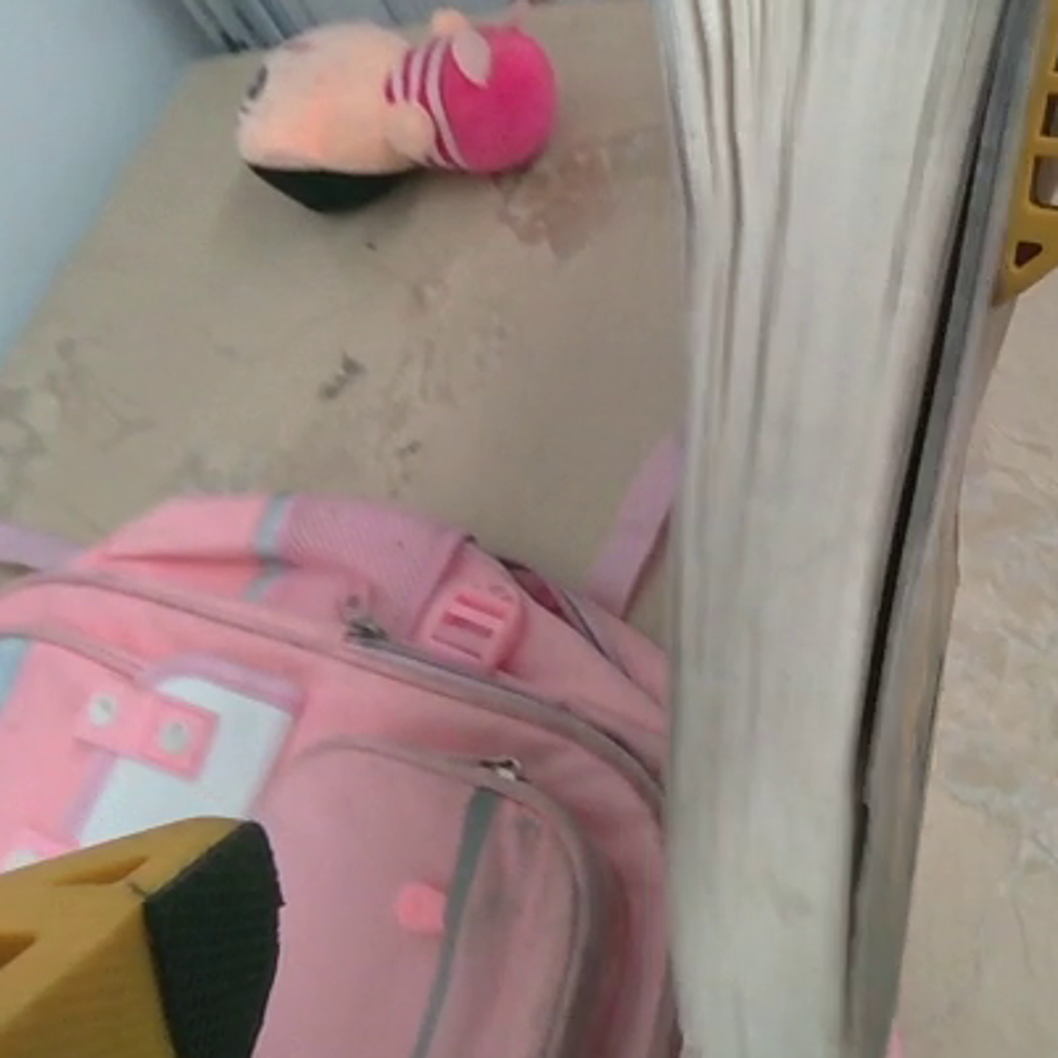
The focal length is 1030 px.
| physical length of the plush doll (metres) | 0.177 |
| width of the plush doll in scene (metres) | 0.082 |
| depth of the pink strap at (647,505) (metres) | 0.446 |
